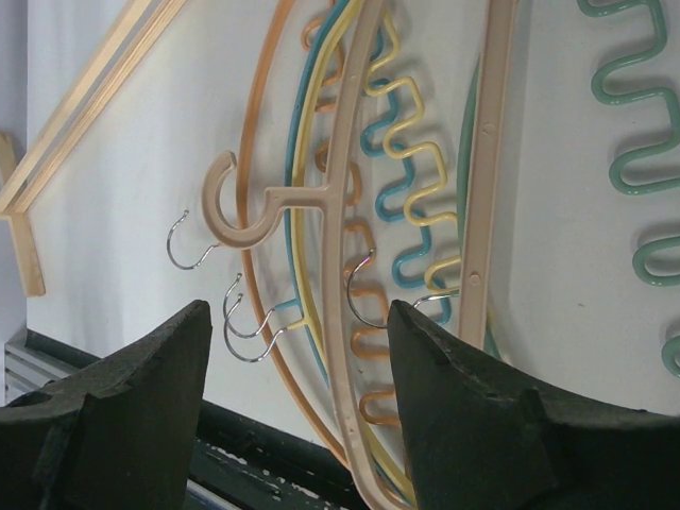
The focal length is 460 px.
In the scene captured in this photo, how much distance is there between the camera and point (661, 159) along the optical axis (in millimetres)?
242

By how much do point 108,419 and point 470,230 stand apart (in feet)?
0.770

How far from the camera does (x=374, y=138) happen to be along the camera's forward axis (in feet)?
1.079

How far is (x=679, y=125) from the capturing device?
0.770ft

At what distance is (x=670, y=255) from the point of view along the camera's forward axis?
0.793 feet

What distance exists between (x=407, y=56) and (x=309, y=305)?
0.185m

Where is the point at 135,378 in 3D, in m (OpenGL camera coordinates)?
(-0.038, -0.023, -0.081)

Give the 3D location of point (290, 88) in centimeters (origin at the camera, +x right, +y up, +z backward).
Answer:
(-4.1, 13.5, -37.1)

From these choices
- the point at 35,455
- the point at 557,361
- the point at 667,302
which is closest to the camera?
the point at 35,455

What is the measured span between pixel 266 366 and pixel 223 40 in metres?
0.296

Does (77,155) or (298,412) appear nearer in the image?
(298,412)

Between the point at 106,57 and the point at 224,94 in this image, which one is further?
the point at 106,57

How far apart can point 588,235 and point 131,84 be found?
0.472 m

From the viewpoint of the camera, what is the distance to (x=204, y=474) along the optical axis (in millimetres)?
440

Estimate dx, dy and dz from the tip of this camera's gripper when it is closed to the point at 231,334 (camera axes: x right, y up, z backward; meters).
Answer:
(-0.088, -0.056, -0.269)

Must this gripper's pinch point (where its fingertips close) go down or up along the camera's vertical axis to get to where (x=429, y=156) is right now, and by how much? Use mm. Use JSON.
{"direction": "up", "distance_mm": 82}

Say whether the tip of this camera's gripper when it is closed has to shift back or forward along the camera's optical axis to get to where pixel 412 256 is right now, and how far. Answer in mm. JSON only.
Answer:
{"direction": "forward", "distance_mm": 168}

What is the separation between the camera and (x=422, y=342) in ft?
0.355

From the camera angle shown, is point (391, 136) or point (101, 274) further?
point (101, 274)

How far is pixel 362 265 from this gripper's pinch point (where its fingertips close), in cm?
17.4

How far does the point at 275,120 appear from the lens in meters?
0.380

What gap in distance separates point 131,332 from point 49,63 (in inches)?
15.67

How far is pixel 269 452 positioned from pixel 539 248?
0.283 metres

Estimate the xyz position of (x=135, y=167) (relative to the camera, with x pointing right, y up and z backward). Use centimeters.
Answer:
(-22.9, 9.8, -49.4)

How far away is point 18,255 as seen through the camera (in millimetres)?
623

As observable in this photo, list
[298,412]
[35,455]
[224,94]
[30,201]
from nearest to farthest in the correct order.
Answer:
[35,455]
[298,412]
[224,94]
[30,201]

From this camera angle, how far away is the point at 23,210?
64.2cm
